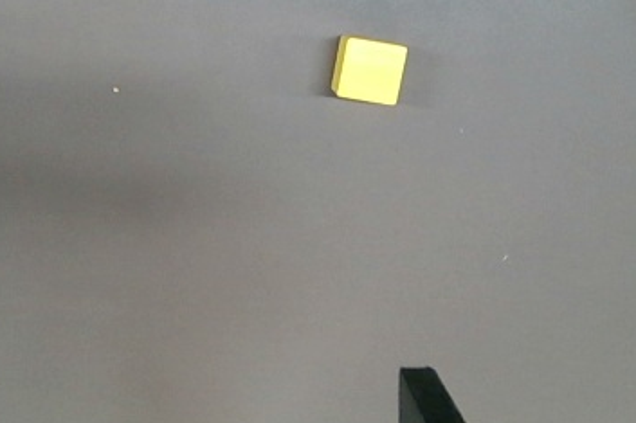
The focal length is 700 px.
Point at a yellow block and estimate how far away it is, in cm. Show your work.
Location: (370, 67)
Edge pixels: (336, 65), (400, 76)
Apparent size = √((400 − 336)² + (76 − 65)²) = 65 px
True size ≈ 5.3 cm
Depth = focal length × true size / apparent size = 700 × 5.3 / 65 = 57.1 cm
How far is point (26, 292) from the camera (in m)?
0.669
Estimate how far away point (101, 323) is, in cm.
67.3
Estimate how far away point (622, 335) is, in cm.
66.0
